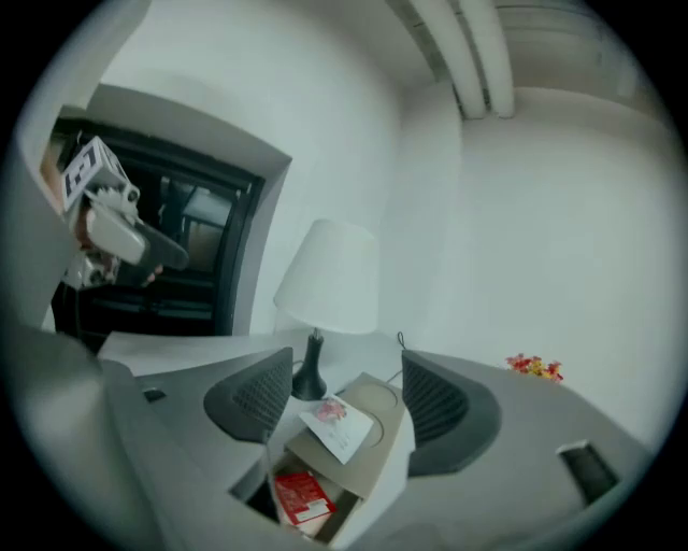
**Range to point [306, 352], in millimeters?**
329 millimeters

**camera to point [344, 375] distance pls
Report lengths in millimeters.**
415 millimeters

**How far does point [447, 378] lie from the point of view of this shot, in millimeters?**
53 millimeters

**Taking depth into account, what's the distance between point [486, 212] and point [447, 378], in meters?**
0.966 meters

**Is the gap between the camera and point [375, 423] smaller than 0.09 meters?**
no

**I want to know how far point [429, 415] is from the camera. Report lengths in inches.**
2.3 inches

